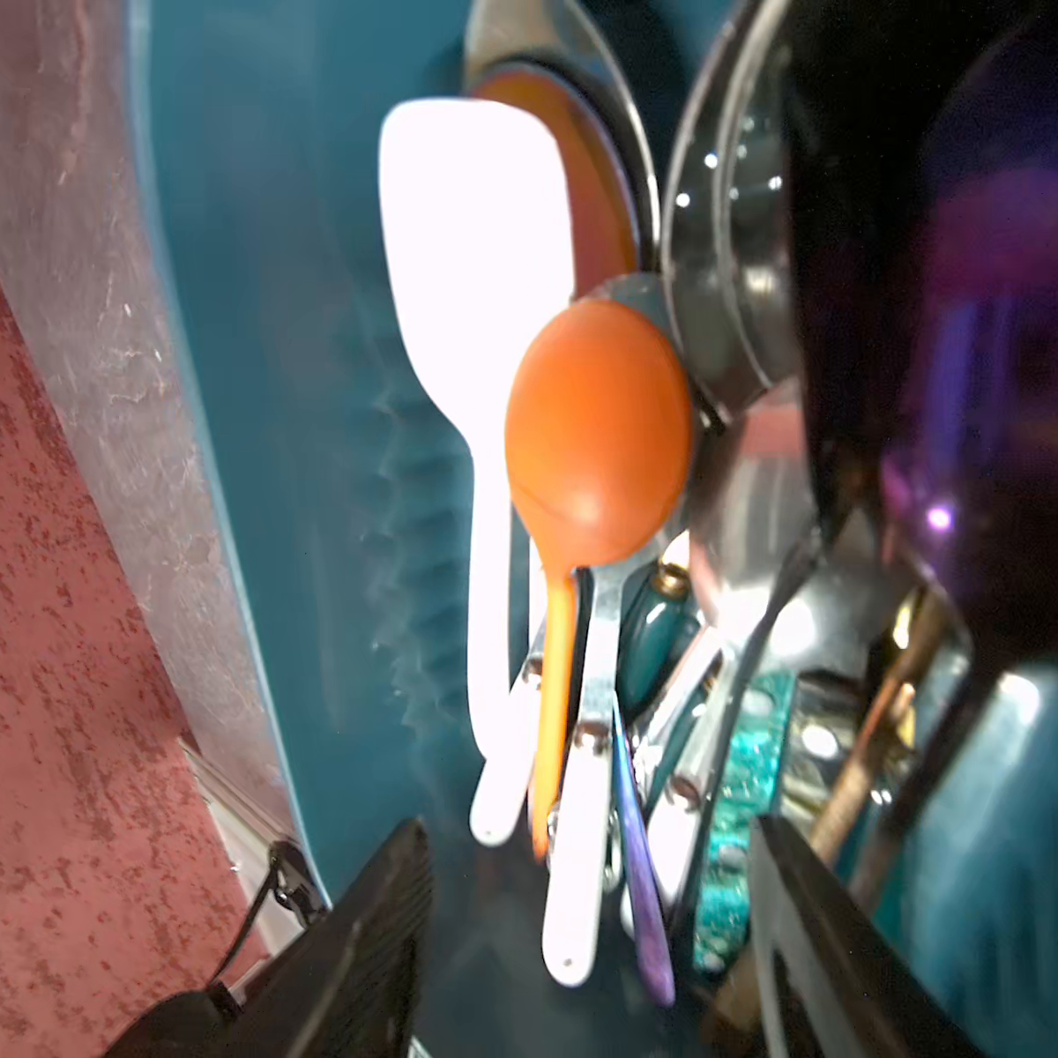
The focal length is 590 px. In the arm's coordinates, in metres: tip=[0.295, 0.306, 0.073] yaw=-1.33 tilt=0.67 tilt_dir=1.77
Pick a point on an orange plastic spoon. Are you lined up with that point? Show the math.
Orange plastic spoon: at (599, 430)
Going straight down, the gripper lands at: (710, 713)
Offset right in the image ≈ -0.018 m
Offset up in the image ≈ 0.057 m
Image right, in the arm's axes = (cos(yaw), sin(yaw)) = (cos(-1.33), sin(-1.33)) = (0.238, -0.971)
Image up, in the arm's axes = (-sin(yaw), cos(yaw)) = (0.971, 0.238)
Move = offset right × image right + offset up × image up = -0.018 × (0.238, -0.971) + 0.057 × (0.971, 0.238) = (0.051, 0.031) m
Goal = tip + move = (0.295, 0.306) + (0.051, 0.031) = (0.346, 0.337) m
Distance to move = √(0.051² + 0.031²) = 0.060 m
Lined up (within 0.02 m)? 0.060 ≥ 0.02, so no
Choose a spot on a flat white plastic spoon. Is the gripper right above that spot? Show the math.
Flat white plastic spoon: at (476, 239)
Going straight down, the gripper lands at: (710, 713)
Offset right in the image ≈ -0.052 m
Offset up in the image ≈ 0.083 m
Image right, in the arm's axes = (cos(yaw), sin(yaw)) = (cos(-1.33), sin(-1.33)) = (0.238, -0.971)
Image up, in the arm's axes = (-sin(yaw), cos(yaw)) = (0.971, 0.238)
Move = offset right × image right + offset up × image up = -0.052 × (0.238, -0.971) + 0.083 × (0.971, 0.238) = (0.068, 0.070) m
Goal = tip + move = (0.295, 0.306) + (0.068, 0.070) = (0.363, 0.376) m
Distance to move = √(0.068² + 0.070²) = 0.098 m
Lined up (within 0.02 m)? 0.098 ≥ 0.02, so no
